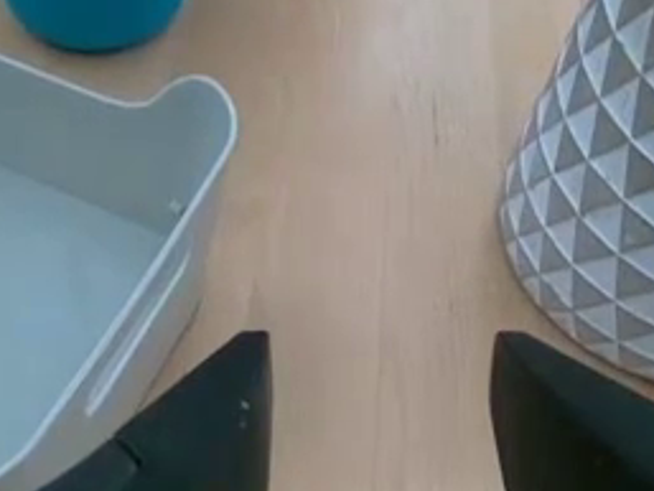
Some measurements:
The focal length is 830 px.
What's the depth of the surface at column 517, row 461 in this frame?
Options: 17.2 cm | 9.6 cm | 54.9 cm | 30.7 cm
9.6 cm
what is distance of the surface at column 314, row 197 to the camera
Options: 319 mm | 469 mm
319 mm
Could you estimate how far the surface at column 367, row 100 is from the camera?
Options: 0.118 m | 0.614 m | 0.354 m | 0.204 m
0.354 m
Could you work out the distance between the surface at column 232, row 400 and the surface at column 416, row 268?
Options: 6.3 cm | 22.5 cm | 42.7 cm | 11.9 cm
22.5 cm
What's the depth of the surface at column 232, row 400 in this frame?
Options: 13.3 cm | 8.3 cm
8.3 cm
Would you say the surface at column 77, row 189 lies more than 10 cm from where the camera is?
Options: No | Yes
Yes
